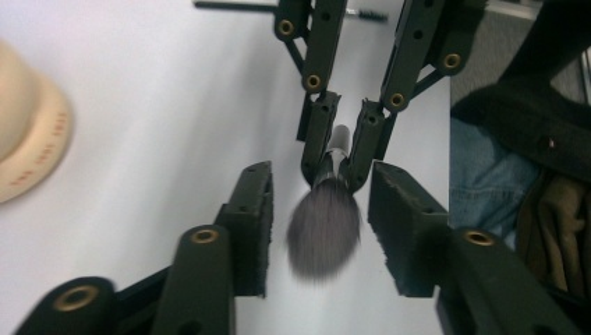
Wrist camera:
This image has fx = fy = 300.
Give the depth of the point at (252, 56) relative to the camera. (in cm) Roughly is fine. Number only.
25
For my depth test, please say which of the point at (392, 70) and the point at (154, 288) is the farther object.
point at (392, 70)
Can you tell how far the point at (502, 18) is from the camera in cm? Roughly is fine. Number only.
105
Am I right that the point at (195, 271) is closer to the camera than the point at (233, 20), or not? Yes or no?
yes
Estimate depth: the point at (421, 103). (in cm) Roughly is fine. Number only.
24
